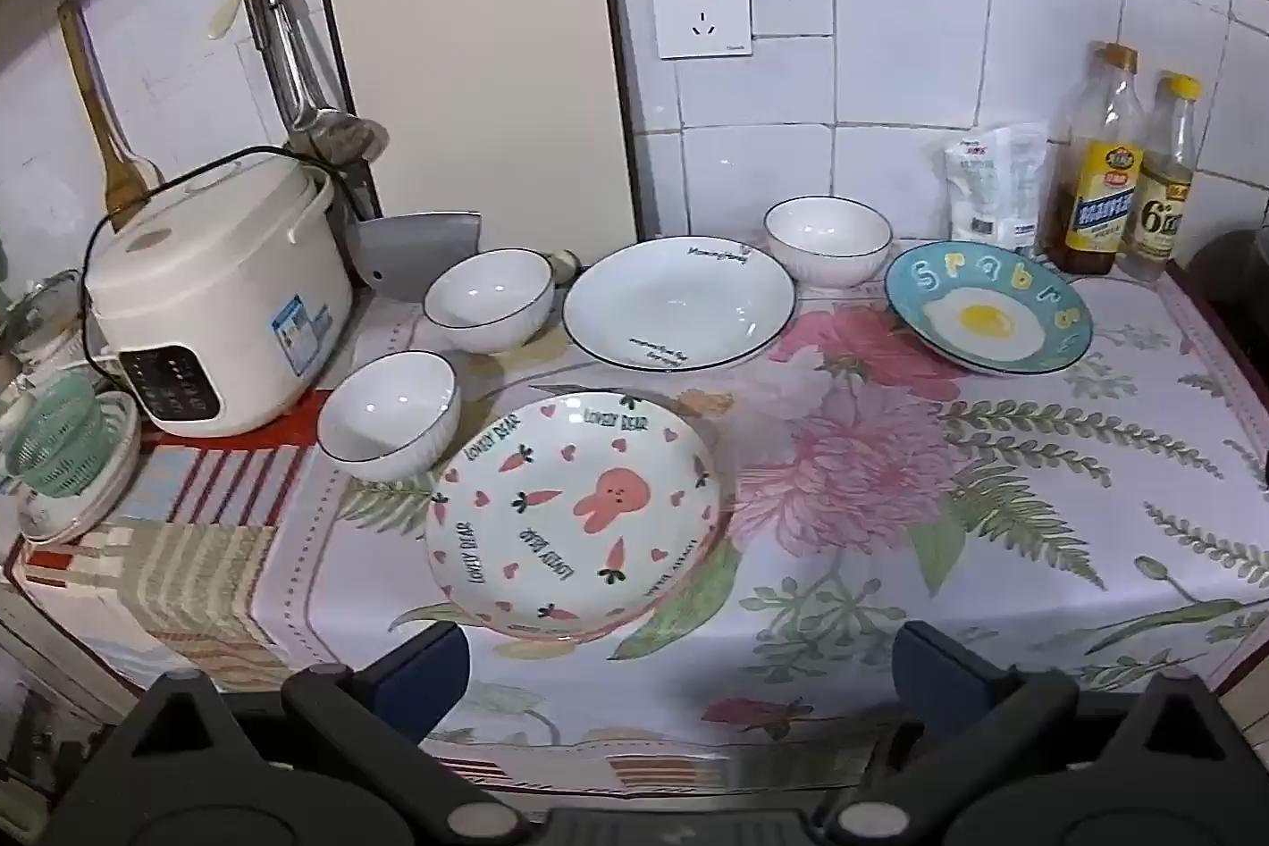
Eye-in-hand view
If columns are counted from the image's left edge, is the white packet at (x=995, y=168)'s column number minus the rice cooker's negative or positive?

positive

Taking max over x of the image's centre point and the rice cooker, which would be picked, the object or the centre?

the centre

